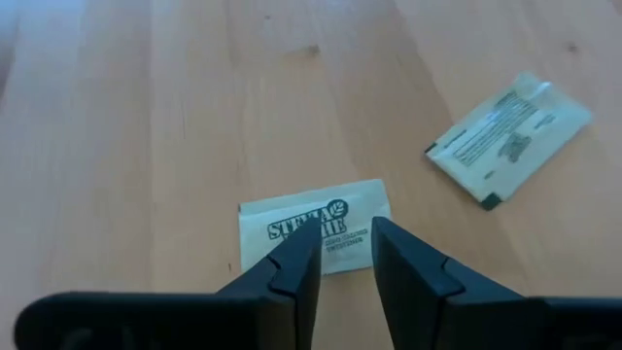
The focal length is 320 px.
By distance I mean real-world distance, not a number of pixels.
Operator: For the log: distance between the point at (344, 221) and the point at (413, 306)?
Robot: About 6.0 cm.
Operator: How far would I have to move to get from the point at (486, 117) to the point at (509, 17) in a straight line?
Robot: Close to 6.3 cm.
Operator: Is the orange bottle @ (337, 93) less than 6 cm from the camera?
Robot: The camera can't see the orange bottle from here.
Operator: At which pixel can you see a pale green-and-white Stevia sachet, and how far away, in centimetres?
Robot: (348, 250), 12.5 cm
